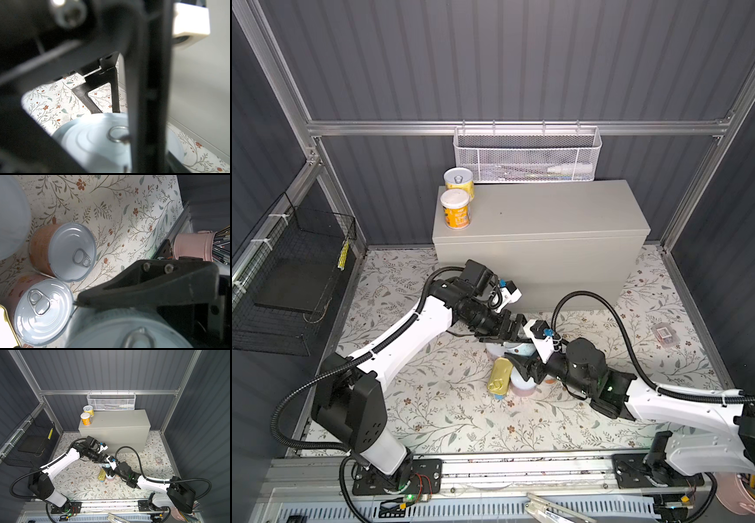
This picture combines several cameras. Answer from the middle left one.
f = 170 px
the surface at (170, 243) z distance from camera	561 mm.
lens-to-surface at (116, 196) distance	358 mm.
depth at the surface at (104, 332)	74 mm.
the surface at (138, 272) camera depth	134 mm.
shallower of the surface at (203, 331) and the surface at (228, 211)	The surface at (203, 331).
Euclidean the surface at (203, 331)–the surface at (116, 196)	300 mm.
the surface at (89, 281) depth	326 mm.
